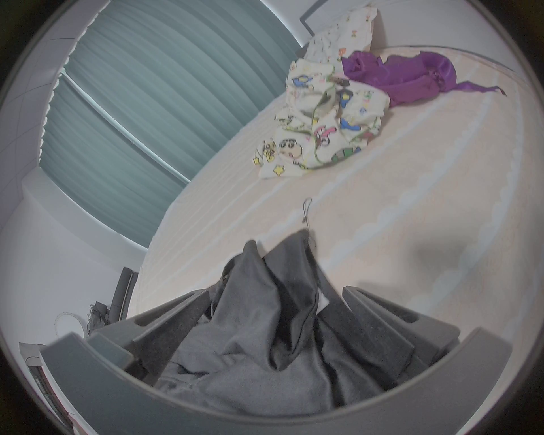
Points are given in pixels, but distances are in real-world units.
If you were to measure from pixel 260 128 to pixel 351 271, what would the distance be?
0.687 meters

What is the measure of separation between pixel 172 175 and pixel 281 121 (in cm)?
161.1

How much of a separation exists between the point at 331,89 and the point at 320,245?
213 mm

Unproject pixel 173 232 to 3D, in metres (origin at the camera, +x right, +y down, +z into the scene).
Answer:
(-0.451, 0.071, 0.595)

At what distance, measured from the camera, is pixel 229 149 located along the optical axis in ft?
2.672

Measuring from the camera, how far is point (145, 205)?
1.538 metres

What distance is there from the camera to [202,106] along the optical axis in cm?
108.3

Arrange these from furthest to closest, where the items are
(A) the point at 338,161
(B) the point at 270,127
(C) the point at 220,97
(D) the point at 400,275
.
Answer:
(C) the point at 220,97 > (B) the point at 270,127 > (A) the point at 338,161 > (D) the point at 400,275

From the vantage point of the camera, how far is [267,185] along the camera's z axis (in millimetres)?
276

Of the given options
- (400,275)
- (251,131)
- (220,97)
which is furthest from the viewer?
(220,97)

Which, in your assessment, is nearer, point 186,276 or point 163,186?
point 186,276

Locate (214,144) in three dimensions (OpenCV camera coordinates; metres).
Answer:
(-0.587, -0.740, 1.343)

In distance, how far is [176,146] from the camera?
1.247m

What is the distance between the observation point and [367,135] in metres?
0.165

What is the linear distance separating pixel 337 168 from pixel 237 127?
1.442 meters

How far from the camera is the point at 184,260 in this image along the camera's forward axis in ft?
1.137

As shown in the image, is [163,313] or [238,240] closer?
[163,313]

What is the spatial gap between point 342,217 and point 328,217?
1.6 cm

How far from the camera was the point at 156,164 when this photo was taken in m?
1.289

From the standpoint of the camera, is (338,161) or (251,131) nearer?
(338,161)

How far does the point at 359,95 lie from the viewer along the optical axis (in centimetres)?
15.2

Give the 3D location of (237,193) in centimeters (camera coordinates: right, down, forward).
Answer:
(-8.4, -5.8, 34.8)

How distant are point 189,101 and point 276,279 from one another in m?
1.614
